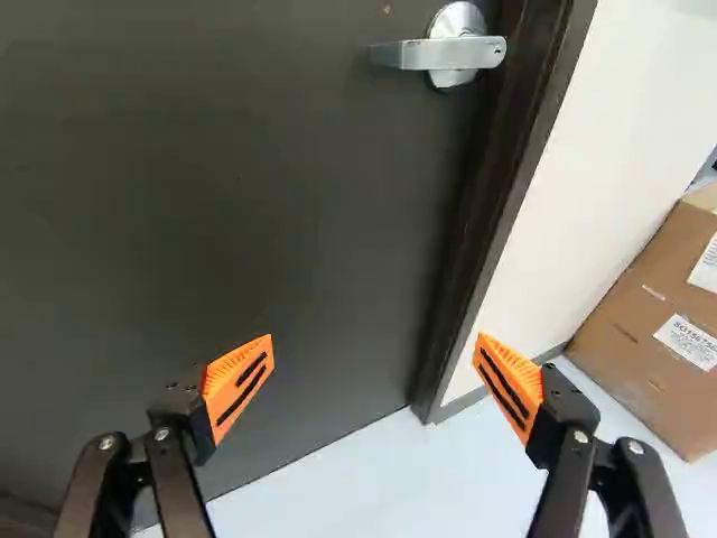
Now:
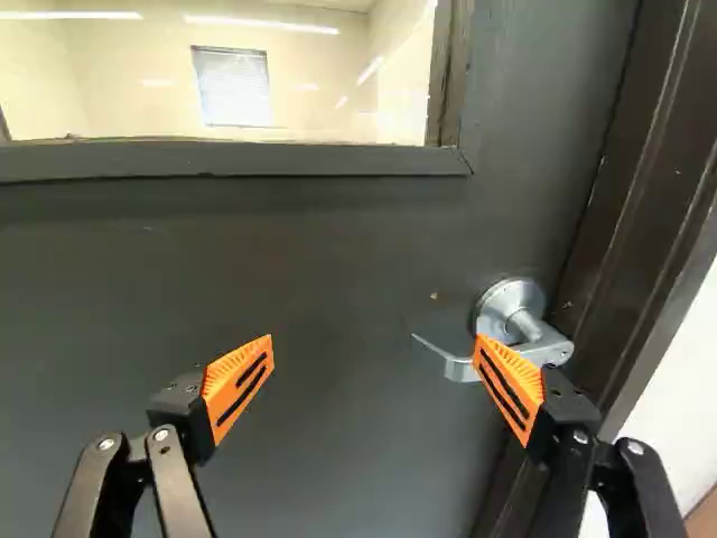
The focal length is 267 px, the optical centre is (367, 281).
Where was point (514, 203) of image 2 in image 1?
out of view
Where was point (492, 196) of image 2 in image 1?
out of view
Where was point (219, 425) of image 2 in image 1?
on the gripper
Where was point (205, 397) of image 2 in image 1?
on the gripper
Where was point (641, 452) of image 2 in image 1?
on the gripper
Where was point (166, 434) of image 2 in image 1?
on the gripper
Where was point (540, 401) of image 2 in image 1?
on the gripper
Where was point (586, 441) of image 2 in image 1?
on the gripper
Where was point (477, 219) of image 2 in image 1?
out of view
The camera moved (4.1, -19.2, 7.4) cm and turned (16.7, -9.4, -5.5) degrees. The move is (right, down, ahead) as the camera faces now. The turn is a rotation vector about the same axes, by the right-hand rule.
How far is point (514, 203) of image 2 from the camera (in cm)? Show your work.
Same point in image 1: out of view, so can't triangulate
Depth ≈ 24.8 cm
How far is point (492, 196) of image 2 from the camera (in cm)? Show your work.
Same point in image 1: out of view, so can't triangulate
Depth ≈ 24.0 cm
